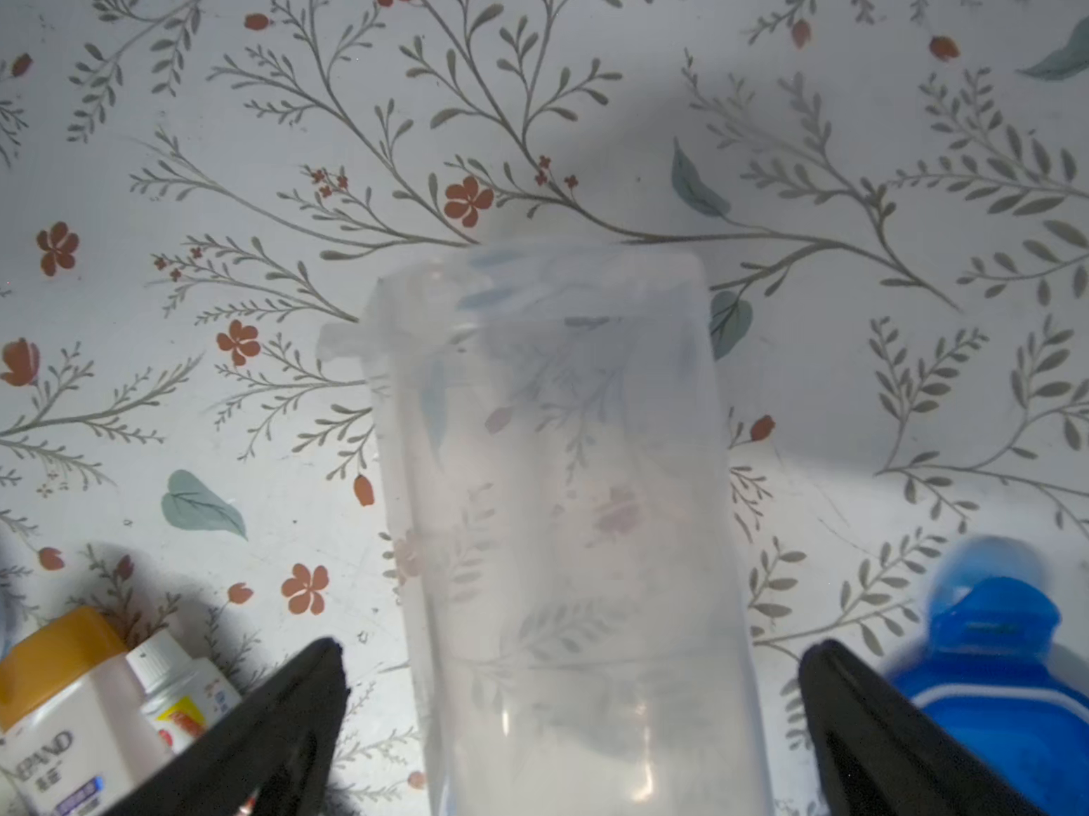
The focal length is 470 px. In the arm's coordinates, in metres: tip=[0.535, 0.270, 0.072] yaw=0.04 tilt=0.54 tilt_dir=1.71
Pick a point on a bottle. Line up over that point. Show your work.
Bottle: at (61, 690)
Spot straight below the gripper: (594, 579)
Gap right in the picture ≈ -0.155 m
Gap up in the picture ≈ -0.028 m
Picture right, in the arm's axes = (cos(yaw), sin(yaw)) = (cos(0.04), sin(0.04)) = (0.999, 0.040)
Picture up, in the arm's axes = (-sin(yaw), cos(yaw)) = (-0.040, 0.999)
Move = gap right × picture right + gap up × picture up = -0.155 × (0.999, 0.040) + (-0.028) × (-0.040, 0.999) = (-0.154, -0.034) m
Goal = tip + move = (0.535, 0.270) + (-0.154, -0.034) = (0.381, 0.236) m
Length of the move = √((-0.154)² + (-0.034)²) = 0.158 m
Already lined up (within 0.02 m)? 0.158 ≥ 0.02, so no
